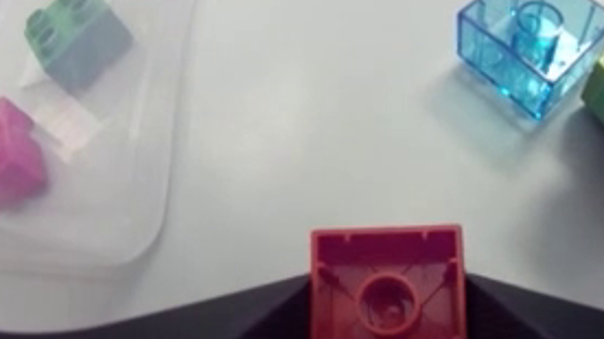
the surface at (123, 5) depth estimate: 0.184 metres
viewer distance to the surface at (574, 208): 0.113 metres
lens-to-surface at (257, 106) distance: 0.149 metres
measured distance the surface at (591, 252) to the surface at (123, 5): 0.185 metres
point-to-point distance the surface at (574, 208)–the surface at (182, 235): 0.107 metres
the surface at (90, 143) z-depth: 0.161 metres
